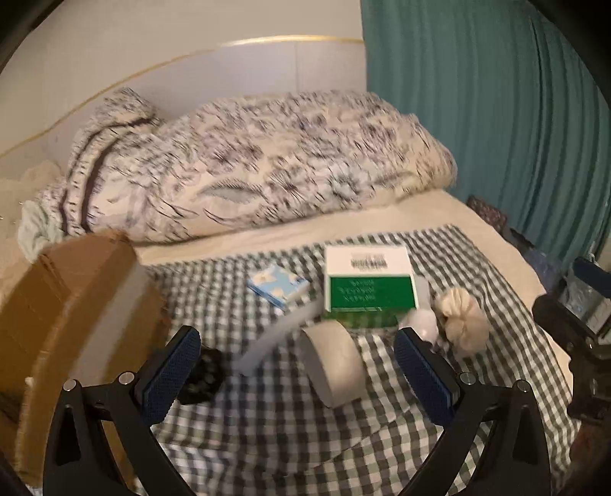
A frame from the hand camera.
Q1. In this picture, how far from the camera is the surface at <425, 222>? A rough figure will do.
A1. 44 cm

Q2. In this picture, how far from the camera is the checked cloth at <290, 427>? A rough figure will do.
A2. 18 cm

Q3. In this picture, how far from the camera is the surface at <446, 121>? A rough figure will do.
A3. 101 cm

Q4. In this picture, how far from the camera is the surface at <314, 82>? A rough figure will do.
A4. 88 cm

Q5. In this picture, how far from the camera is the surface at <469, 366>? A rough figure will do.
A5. 20 cm

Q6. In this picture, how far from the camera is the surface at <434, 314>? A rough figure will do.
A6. 23 cm

